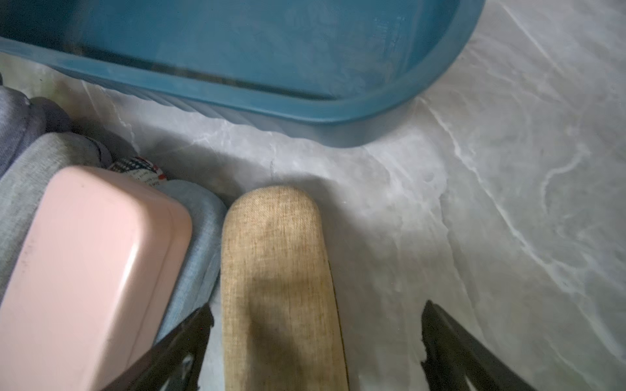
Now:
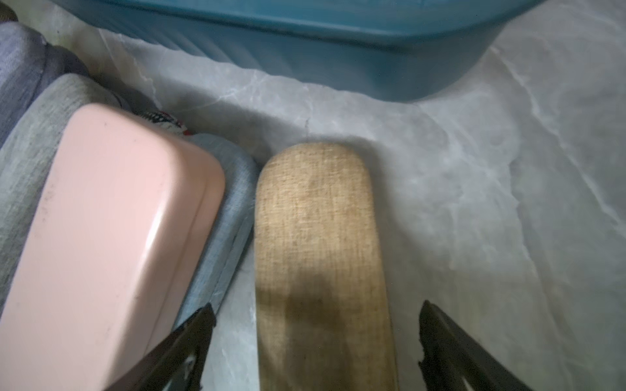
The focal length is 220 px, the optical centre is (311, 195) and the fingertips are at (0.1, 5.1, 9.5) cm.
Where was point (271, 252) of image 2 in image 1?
[234, 287]
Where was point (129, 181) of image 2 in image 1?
[103, 236]
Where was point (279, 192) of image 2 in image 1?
[241, 233]
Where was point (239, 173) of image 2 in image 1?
[207, 216]
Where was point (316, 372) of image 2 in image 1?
out of view
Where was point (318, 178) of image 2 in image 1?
[273, 219]
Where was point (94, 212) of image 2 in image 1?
[71, 264]
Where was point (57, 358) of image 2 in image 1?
out of view
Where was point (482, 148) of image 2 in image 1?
[417, 184]
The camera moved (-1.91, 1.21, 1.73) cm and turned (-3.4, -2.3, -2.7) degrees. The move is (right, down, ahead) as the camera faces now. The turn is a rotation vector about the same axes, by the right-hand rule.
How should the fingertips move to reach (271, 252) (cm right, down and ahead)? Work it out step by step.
In image 1: (234, 287)
Lens distortion: small
With the camera's turn undone = (234, 287) rotated by (3.4, 2.3, 2.7) degrees = (242, 268)
Disparity in x = 242 − 271 = -29 px
Pixels from centre = 242 − 311 = -69 px
Depth = (focal length × move right − pixels from centre × move ahead) ÷ disparity = (220 × (-1.91) − (-69) × 1.73) ÷ (-29) = (-420.2 − (-119.37)) ÷ (-29) = -300.83 ÷ (-29) = 10.4 cm
Right of the camera ≈ -1.9 cm
Down from the camera ≈ 2.5 cm
From the fingertips = (right, down, depth) − fingertips = (-1.9, 2.5, 10.4) − (0.1, 5.1, 9.5) = (-2.0, -2.6, 0.9) cm
Between the fingers? no
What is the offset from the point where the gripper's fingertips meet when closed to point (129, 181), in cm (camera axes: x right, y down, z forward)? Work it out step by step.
In image 1: (103, 236)
Lens distortion: small, but non-square pixels can throw off triangulation
Depth by eye ≈ 8.5 cm
Right of the camera = (x − centre x) × depth ÷ focal length = (129 − 311) × 8.5 ÷ 220 = -7.0 cm
Down from the camera = (y − centre y) × depth ÷ focal length = (181 − 195) × 8.5 ÷ 220 = -0.5 cm
From the fingertips = (right, down, depth) − fingertips = (-7.0, -0.5, 8.5) − (0.1, 5.1, 9.5) = (-7.1, -5.6, -1.0) cm
Between the fingers? no
